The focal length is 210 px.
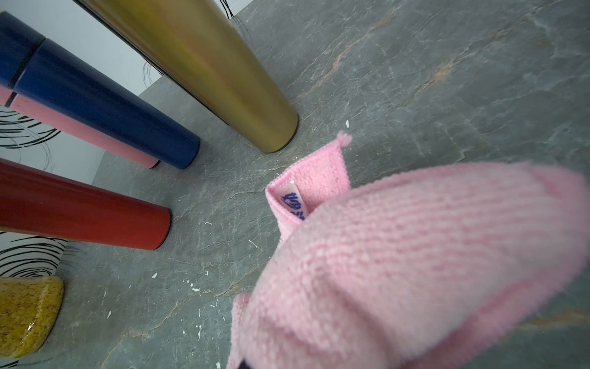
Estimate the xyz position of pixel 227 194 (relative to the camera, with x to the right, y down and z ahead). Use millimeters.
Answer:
(-80, 13, 272)

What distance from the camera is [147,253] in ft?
1.072

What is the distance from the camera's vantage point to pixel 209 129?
355 millimetres

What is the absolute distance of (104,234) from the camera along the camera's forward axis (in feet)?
0.843

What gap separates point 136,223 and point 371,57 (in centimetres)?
34.9

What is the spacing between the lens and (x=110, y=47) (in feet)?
1.944

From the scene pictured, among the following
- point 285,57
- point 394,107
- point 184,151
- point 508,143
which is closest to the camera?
point 508,143

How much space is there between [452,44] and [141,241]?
414mm

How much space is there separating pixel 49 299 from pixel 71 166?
0.399 m

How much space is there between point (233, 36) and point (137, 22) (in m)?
0.061

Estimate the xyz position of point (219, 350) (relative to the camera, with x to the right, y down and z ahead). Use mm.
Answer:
(-67, 151, 200)

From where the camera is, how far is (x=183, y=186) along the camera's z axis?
33.7cm

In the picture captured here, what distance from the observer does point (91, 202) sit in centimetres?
24.4

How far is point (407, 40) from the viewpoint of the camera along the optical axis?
206 mm

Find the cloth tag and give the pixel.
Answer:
(294, 204)

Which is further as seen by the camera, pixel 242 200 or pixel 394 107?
pixel 242 200

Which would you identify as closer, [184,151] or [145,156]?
[184,151]

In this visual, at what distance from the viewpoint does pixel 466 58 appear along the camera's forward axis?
0.170m
